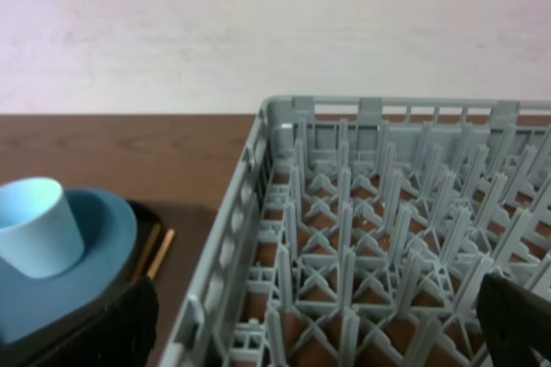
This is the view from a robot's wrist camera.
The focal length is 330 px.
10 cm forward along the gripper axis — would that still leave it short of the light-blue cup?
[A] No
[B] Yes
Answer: B
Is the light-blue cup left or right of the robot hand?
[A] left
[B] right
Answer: A
